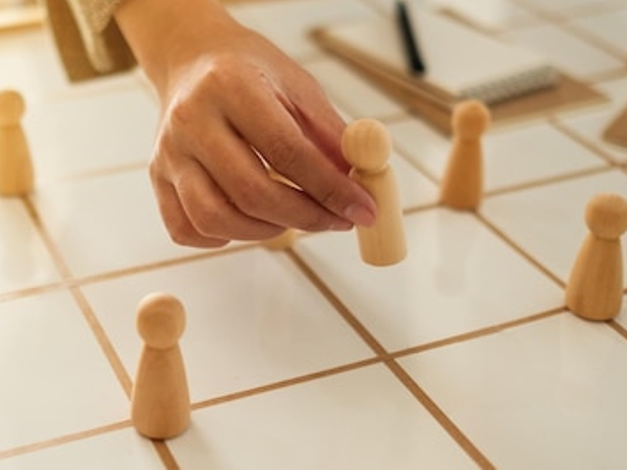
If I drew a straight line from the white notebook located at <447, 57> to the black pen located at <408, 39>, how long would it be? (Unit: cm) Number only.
2.8
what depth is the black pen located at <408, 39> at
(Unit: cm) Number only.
112.5
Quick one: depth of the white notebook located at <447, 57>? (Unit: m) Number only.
1.118
